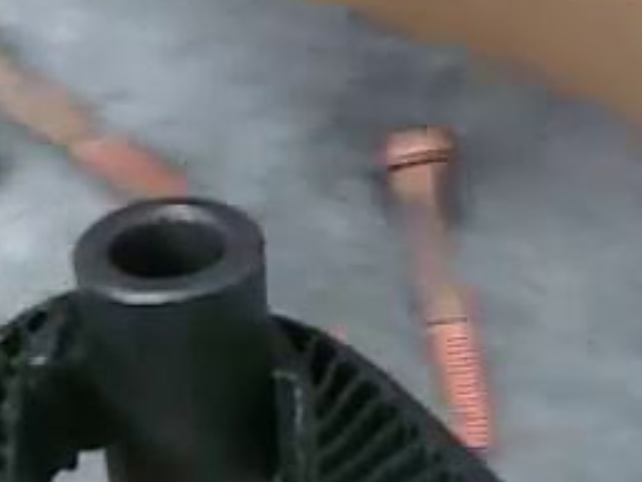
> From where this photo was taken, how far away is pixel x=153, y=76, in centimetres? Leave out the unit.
27.1
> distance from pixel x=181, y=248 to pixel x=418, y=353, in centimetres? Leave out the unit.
13.8
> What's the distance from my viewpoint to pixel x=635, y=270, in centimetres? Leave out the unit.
26.0
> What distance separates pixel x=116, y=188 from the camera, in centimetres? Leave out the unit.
26.6
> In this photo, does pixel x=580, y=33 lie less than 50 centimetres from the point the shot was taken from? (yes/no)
yes
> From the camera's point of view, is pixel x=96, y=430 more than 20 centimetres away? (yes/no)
no
